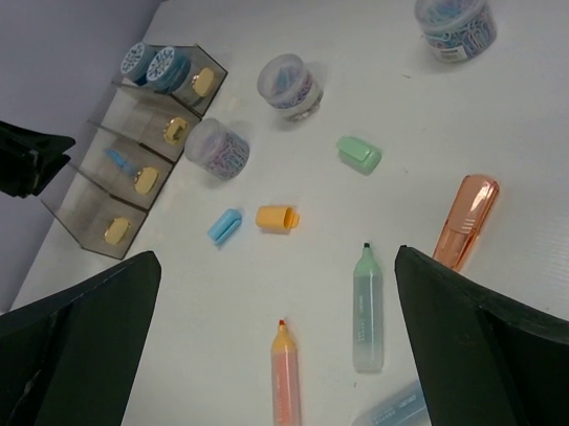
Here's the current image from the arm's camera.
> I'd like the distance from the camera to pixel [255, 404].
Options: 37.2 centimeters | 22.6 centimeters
37.2 centimeters
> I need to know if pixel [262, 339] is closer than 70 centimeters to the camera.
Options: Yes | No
Yes
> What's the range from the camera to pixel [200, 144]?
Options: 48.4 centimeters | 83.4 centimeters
48.4 centimeters
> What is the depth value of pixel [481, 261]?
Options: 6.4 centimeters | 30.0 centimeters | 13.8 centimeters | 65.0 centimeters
30.0 centimeters
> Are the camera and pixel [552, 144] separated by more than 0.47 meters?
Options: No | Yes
No
